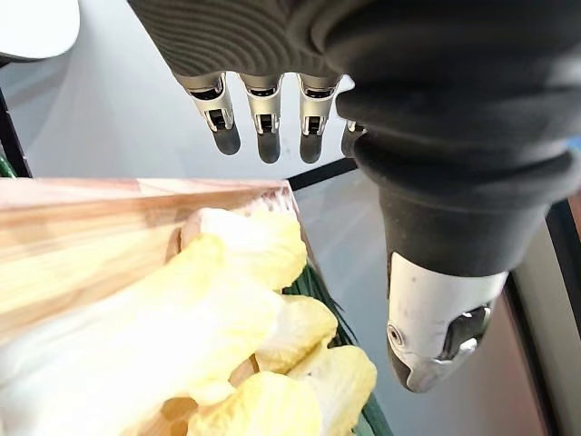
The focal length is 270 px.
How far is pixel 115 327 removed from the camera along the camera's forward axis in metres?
0.08

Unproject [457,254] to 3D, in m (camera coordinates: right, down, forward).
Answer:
(0.037, 0.007, 0.065)

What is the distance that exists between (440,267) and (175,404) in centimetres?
9.2

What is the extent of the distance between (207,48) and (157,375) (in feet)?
0.32

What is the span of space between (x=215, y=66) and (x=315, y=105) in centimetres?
7.2

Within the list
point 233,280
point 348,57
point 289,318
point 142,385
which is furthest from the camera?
point 289,318

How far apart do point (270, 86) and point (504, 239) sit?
0.393ft

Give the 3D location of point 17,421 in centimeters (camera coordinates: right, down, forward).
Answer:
(-6.9, 4.7, 6.5)

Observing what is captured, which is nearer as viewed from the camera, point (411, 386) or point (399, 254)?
point (399, 254)

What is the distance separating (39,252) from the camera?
98 mm

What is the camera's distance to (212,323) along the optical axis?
9.5cm

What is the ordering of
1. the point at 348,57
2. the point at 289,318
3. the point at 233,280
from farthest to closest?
the point at 289,318 > the point at 233,280 > the point at 348,57

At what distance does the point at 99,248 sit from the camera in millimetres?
110

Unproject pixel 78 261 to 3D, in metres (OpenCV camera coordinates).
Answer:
(-0.084, 0.013, 0.105)

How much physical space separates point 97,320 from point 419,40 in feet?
0.35

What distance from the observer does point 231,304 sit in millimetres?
100

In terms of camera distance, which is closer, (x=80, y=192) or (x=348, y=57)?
(x=348, y=57)

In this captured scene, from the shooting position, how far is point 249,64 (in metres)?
0.08

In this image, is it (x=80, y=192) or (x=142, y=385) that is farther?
(x=80, y=192)

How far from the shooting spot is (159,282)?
94mm

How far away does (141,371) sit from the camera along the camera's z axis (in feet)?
0.27

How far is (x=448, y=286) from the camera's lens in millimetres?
70
